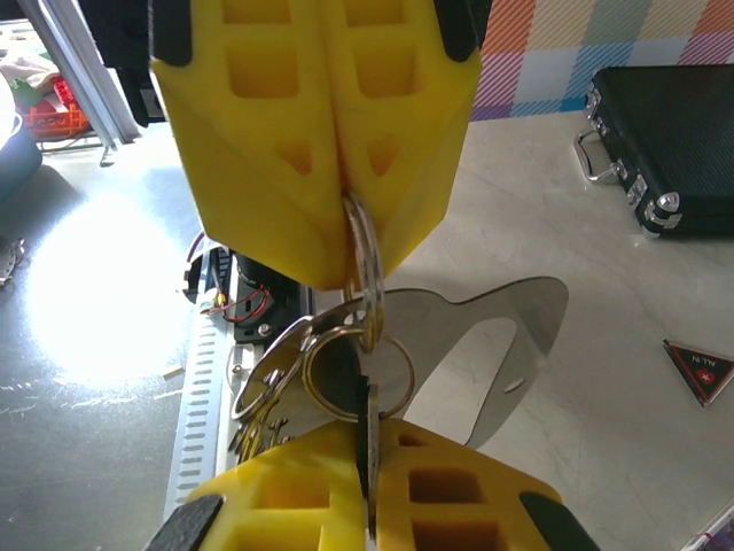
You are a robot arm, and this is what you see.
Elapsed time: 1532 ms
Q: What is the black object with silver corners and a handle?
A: It is a small black hard-sided case.
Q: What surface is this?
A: A smooth grey tabletop
Q: Tell me if the small key at (367, 405) is nearer to the camera than 6 in. Answer yes or no.
A: yes
Q: The point at (71, 323) and the red-and-black triangle at (700, 370): which is further from the camera? Use a full sentence.
A: Of the point at (71, 323) and the red-and-black triangle at (700, 370), the one with the larger depth is the point at (71, 323).
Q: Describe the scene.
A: Yellow gripper fingers at the top and bottom of the view hold metal rings and a key above a grey surface. A black case with silver fittings sits at the upper right, with a small dark triangular piece below it. A curved flat metal piece, some wiring and a slotted metal strip are also in view.
Q: Give me the range from the camera to the black case at (672, 138). Use a full sentence.
A: The scene depth at the black case at (672, 138) is 21.6 in.
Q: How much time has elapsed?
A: 1532 ms
